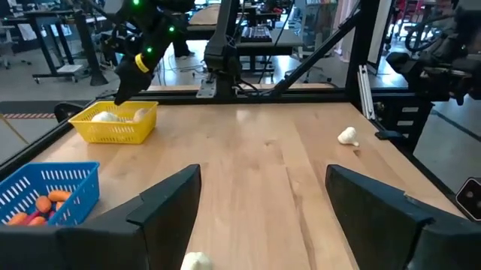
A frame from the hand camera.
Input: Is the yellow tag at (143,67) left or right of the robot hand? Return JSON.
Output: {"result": "left"}
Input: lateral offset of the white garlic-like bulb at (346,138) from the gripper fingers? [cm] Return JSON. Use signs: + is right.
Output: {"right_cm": 20.1}
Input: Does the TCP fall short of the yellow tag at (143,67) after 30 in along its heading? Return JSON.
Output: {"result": false}
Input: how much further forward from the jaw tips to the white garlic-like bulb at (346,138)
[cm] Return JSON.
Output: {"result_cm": 36.8}
